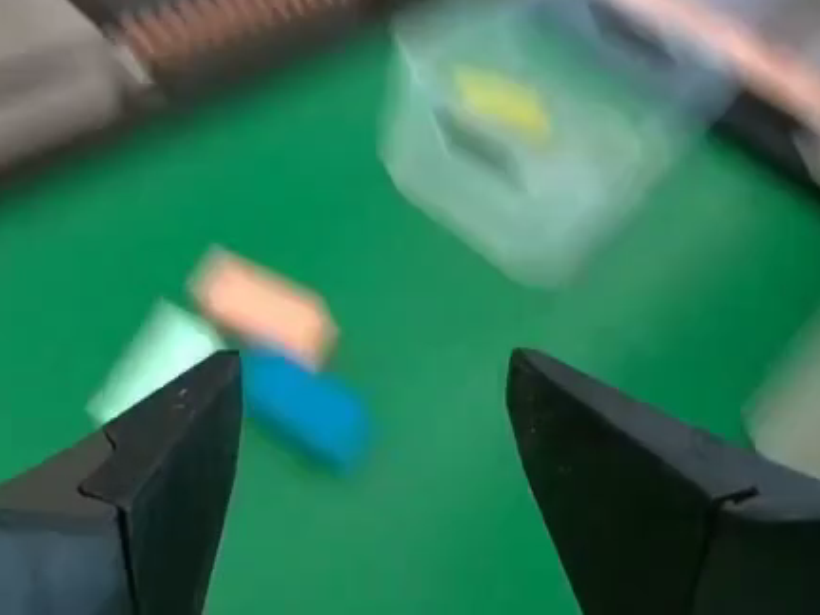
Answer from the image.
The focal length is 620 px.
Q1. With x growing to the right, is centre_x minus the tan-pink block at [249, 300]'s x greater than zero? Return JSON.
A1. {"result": "yes"}

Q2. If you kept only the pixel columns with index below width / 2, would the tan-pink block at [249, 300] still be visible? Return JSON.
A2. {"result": "yes"}

